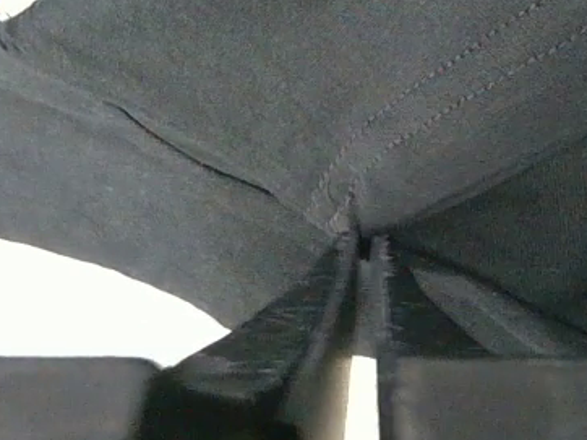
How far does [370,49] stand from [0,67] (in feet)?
0.38

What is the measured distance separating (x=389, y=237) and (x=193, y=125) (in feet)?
0.18

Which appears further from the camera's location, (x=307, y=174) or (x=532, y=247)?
(x=307, y=174)

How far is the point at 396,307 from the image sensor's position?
97 mm

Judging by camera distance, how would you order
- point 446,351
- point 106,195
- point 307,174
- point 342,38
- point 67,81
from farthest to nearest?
point 106,195 > point 67,81 > point 307,174 > point 342,38 > point 446,351

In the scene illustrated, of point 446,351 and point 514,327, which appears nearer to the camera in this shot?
point 446,351

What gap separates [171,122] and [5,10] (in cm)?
6.0

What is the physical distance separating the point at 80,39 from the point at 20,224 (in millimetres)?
98

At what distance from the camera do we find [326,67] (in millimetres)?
134

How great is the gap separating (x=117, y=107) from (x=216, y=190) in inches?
1.33

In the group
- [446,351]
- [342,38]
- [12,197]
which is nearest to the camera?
[446,351]

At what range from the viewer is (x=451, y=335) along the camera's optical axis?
0.282 ft

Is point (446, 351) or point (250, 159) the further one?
point (250, 159)

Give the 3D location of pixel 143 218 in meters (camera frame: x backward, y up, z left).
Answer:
(-0.194, 0.001, 0.043)

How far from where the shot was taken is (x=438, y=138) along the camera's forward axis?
0.12 m

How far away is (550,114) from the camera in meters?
0.11

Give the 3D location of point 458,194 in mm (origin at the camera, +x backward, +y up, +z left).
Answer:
(-131, 5, -35)

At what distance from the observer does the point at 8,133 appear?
8.25 inches

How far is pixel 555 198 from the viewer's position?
0.12m

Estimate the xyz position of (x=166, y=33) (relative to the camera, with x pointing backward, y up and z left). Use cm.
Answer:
(-14.5, 4.2, 2.8)

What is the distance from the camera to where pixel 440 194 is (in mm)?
131

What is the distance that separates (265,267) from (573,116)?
9.4 cm

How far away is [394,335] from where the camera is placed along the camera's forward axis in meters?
0.09
